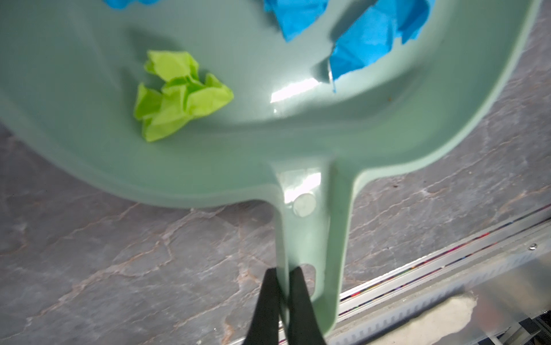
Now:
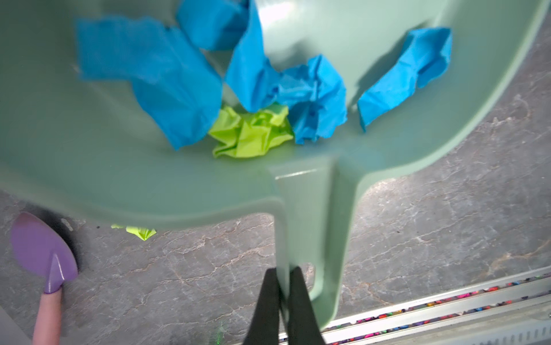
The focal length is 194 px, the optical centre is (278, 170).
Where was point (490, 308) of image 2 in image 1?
[474, 254]
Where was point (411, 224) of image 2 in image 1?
[419, 169]
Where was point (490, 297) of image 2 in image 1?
[479, 244]
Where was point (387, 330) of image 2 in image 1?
[360, 305]
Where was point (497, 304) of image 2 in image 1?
[481, 249]
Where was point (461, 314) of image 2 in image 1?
[443, 267]
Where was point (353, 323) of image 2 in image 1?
hidden
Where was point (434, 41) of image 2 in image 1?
moved
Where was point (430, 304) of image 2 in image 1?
[414, 267]
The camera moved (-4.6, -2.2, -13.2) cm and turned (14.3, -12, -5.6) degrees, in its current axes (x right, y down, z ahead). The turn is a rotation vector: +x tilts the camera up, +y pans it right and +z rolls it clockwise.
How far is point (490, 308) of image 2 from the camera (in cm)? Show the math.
Match in image 1: (474, 254)
Lens distortion: small, but non-square pixels can throw off triangulation
Depth by eye ≈ 27.4 cm
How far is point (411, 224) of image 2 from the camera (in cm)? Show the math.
Match in image 1: (419, 169)
Lens distortion: small
With the camera's turn undone = (419, 169) rotated by (-14.3, 12, 5.6) degrees = (499, 244)
Disparity in x = 499 − 411 = 88 px
Pixels from centre = 499 − 278 = 221 px
Depth = (focal length × move right − pixels from centre × move ahead) ÷ disparity = (194 × (-4.6) − 221 × (-13.2)) ÷ 88 = (-892.4 − (-2917.2)) ÷ 88 = 2024.8 ÷ 88 = 23.0 cm
